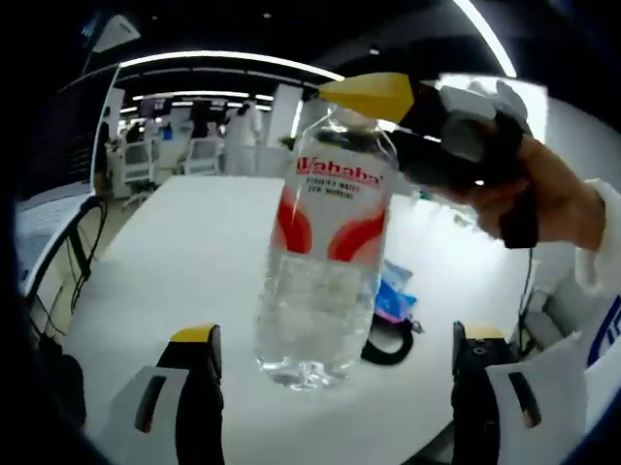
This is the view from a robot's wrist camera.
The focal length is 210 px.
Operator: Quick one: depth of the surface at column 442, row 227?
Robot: about 39.2 inches
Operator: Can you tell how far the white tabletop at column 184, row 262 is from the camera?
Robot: about 12.6 inches
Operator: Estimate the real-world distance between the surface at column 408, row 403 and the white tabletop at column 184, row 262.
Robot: about 17.0 inches
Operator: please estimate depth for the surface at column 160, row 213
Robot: about 17.7 inches
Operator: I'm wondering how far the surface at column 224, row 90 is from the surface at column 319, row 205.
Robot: about 240.6 inches
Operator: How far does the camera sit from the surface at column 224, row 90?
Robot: about 152.1 inches
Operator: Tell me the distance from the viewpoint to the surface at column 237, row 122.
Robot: about 85.7 inches
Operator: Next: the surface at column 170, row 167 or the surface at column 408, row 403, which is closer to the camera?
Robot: the surface at column 408, row 403
